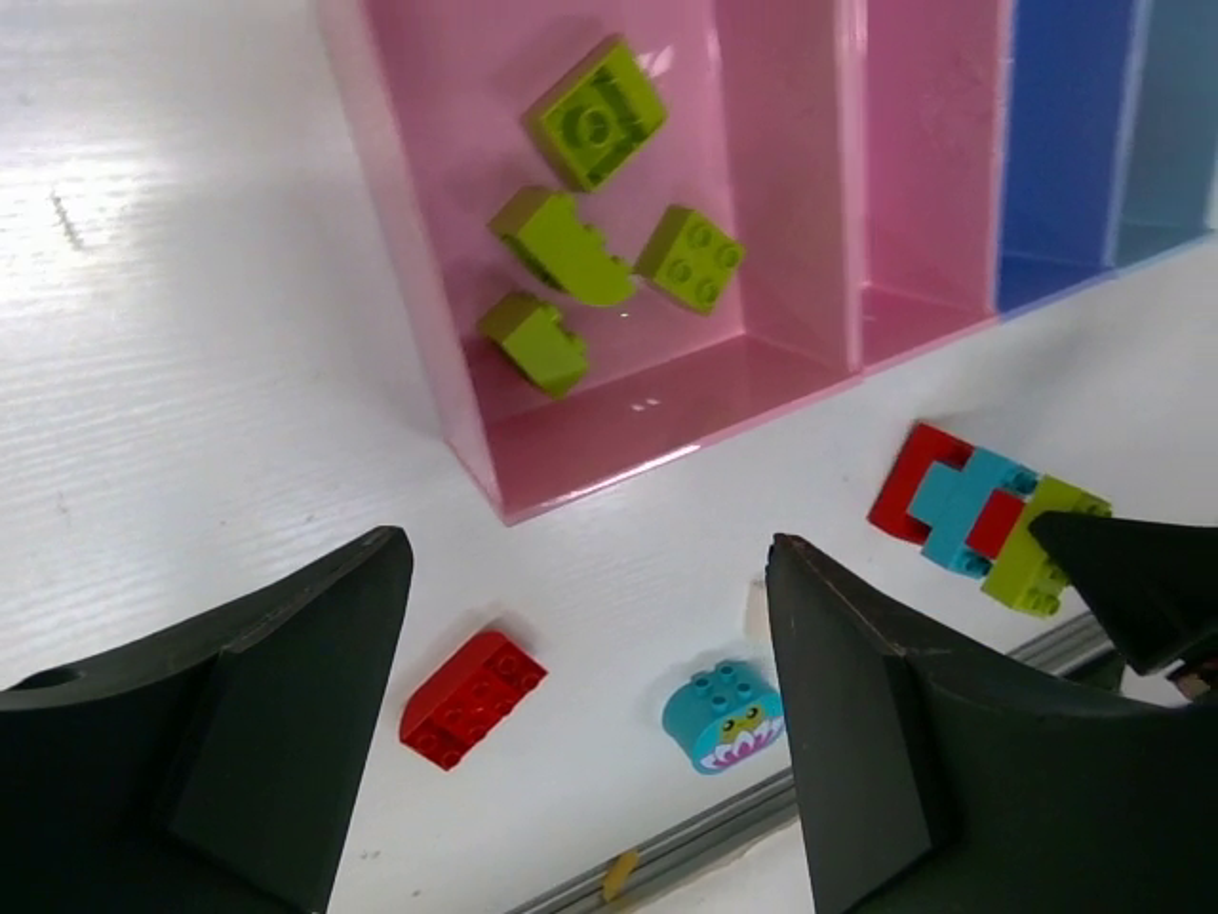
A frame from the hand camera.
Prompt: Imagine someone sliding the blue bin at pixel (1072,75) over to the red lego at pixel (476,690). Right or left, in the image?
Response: Left.

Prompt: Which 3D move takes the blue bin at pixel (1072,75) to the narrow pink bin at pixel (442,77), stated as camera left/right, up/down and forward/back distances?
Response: Left 25.6 cm; down 3.6 cm; back 6.7 cm.

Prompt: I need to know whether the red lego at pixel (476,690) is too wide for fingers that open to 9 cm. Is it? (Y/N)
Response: N.

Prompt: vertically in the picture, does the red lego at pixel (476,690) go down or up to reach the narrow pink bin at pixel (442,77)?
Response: Up.

